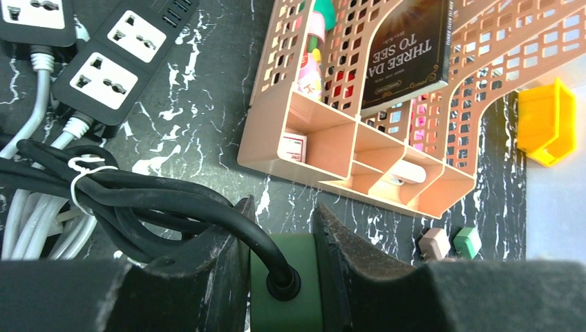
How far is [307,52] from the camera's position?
330 millimetres

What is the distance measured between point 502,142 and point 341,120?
0.569 metres

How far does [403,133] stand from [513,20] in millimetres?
197

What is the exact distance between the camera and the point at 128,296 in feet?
0.101

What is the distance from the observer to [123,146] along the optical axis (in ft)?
0.880

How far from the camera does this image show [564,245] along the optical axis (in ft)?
2.231

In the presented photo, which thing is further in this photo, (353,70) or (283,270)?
(353,70)

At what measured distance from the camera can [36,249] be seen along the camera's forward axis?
20.9 centimetres

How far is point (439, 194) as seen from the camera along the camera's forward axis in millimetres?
461

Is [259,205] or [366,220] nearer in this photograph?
[259,205]

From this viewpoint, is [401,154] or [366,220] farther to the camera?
[366,220]

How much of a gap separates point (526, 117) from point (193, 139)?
2.571ft

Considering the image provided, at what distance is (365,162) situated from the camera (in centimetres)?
39.0

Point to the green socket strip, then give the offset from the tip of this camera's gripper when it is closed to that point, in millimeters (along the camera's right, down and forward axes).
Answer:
(287, 297), offset (2, 29, -41)

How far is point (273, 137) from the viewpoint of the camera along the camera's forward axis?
263 mm

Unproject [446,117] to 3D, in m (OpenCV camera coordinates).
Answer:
(0.213, -0.069, 0.397)

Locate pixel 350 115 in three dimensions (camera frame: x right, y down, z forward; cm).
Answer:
(6.5, -5.5, 31.2)

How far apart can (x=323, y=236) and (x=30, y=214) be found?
0.229 metres
